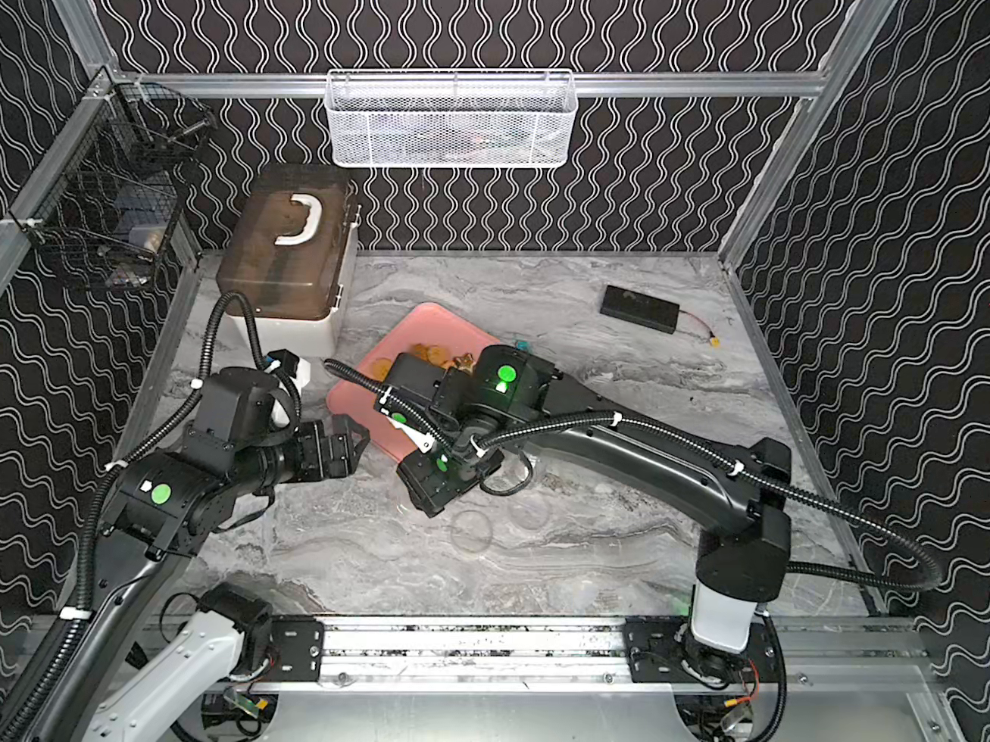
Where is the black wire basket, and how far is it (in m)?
(105, 201), 0.956 m
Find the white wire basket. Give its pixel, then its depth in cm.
(423, 112), 60.8 cm
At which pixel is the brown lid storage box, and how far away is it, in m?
(291, 244), 0.963 m
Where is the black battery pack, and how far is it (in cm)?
(624, 304), 112.0 cm
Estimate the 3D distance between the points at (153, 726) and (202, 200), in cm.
90.7
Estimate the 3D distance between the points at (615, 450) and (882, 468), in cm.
65.3
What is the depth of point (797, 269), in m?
1.03
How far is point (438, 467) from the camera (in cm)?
58.1
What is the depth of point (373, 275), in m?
1.20
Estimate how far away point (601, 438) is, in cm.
45.1
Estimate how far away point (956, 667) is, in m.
0.72
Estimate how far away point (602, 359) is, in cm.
106.4
